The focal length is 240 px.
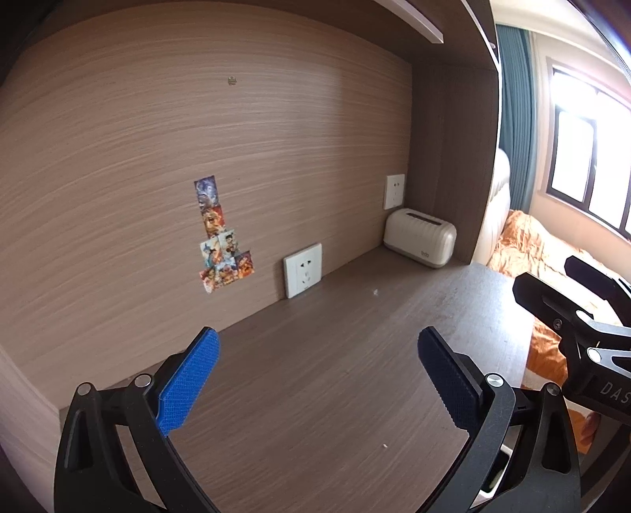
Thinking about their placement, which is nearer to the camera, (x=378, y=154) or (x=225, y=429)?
(x=225, y=429)

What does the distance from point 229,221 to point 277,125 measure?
0.145 m

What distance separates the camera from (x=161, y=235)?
0.806 feet

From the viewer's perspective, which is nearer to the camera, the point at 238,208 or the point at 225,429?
the point at 225,429

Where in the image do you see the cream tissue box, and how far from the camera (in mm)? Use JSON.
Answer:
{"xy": [420, 238], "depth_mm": 509}

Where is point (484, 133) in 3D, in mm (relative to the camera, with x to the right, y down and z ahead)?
(372, -286, 379)

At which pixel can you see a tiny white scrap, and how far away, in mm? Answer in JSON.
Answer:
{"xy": [385, 446], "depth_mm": 209}

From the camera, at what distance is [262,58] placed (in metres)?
0.222

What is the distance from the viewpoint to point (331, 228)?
0.451 metres

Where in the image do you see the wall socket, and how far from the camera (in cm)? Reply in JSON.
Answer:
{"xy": [303, 270], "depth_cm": 42.7}

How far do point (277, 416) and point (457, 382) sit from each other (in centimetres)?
24.6

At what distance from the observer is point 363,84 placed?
1.151 ft

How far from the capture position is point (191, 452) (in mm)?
191

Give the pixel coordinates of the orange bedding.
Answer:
(529, 245)

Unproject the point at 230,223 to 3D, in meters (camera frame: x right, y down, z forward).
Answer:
(-0.112, -0.053, 0.307)

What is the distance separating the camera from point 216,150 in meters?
0.250

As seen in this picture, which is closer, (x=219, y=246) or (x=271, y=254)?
(x=219, y=246)

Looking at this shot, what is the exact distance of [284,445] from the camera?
0.703 ft

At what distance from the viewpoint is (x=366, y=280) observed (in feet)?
1.585

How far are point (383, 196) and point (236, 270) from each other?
1.206 feet

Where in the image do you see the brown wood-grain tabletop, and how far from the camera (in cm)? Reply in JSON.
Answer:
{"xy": [316, 395], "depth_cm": 27.4}

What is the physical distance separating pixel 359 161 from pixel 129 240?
0.401m
